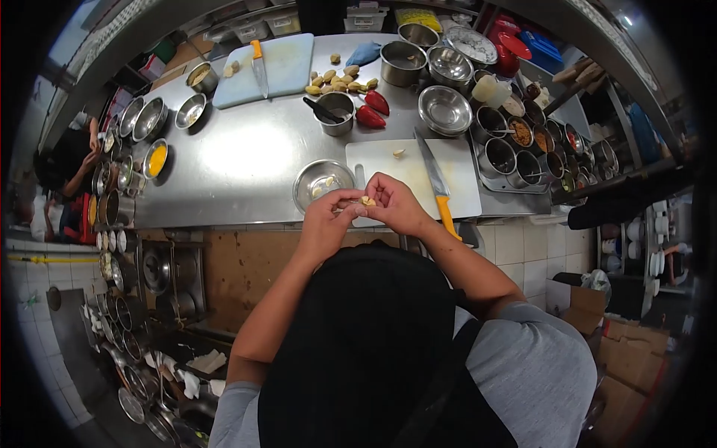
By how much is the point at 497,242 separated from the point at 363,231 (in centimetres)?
101.5

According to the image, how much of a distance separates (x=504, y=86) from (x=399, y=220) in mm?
581

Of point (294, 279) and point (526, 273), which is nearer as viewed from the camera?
point (294, 279)

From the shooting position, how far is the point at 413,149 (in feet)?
2.147

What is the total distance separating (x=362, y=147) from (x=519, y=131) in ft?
1.814

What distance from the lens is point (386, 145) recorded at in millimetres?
653

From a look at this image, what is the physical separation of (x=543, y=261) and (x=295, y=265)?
205.8 centimetres

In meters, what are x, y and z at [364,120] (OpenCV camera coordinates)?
(0.017, -0.321, 0.655)

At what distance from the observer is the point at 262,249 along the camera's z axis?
5.048 ft

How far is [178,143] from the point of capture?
679 mm

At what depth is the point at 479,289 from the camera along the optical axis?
0.369 meters

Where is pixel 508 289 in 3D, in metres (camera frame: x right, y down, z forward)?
(0.286, 0.123, 0.360)

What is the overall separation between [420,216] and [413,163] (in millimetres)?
300

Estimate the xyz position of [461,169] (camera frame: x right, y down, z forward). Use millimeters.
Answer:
(321, -171, 654)

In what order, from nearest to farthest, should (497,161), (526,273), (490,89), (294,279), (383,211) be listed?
(294,279) < (383,211) < (490,89) < (497,161) < (526,273)

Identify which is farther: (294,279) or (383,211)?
(383,211)

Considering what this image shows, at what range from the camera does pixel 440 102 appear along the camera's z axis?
0.639m

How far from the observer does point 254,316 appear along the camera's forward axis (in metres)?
0.342

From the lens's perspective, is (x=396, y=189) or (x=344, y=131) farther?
(x=344, y=131)

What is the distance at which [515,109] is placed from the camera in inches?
24.17

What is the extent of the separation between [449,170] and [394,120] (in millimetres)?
237

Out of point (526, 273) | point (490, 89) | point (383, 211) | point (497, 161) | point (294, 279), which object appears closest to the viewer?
point (294, 279)

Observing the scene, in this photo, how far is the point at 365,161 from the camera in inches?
25.76
